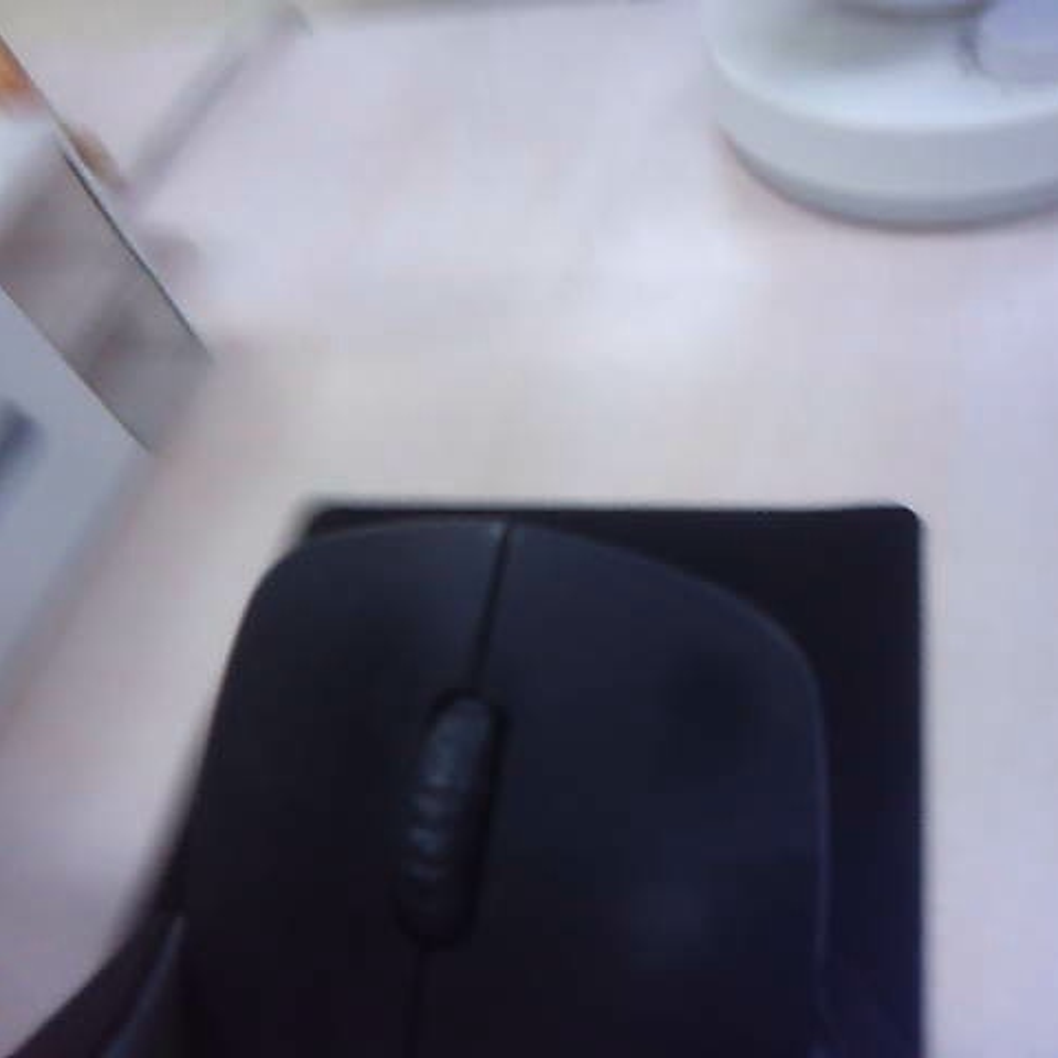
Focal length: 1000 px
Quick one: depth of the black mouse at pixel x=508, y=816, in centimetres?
7
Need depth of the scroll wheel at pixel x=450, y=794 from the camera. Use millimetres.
73
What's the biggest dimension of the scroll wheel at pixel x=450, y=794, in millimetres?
18
